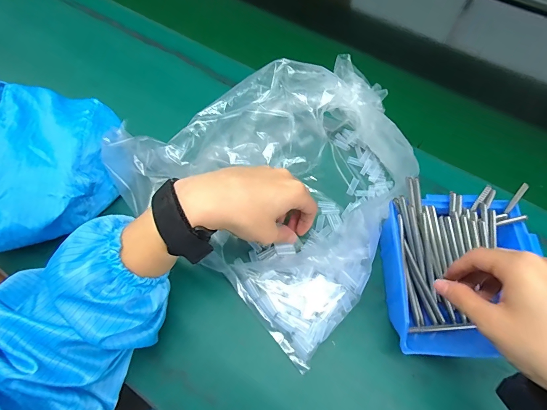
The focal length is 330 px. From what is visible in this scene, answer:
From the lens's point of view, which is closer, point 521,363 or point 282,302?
point 521,363

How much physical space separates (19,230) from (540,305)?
0.430m

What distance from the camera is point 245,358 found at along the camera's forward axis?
31.5cm

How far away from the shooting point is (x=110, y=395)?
302 millimetres

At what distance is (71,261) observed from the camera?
25.5 centimetres

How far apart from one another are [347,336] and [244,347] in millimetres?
100

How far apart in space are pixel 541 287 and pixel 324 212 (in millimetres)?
211

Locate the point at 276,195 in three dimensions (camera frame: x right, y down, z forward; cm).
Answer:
(0.3, -0.8, 28.5)

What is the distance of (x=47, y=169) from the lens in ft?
1.136

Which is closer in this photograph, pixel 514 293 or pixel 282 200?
pixel 514 293

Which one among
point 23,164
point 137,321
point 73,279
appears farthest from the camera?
point 23,164

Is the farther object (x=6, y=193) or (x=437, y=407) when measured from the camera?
(x=6, y=193)

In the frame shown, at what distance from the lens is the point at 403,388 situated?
0.985 feet

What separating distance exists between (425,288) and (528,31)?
65.22 inches

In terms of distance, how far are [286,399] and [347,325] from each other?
0.285ft

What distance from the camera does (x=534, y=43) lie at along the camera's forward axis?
4.575ft

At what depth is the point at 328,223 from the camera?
0.367 meters

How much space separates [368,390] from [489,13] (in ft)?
5.829

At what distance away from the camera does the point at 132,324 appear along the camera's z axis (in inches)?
10.60

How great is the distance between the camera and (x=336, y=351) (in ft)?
1.029

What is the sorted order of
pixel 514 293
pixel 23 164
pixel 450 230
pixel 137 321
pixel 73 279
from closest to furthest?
pixel 514 293
pixel 73 279
pixel 137 321
pixel 450 230
pixel 23 164

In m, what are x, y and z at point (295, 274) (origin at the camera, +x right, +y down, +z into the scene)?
(0.022, 0.068, 0.326)

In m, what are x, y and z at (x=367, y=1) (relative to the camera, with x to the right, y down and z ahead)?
(0.479, -1.037, 1.679)
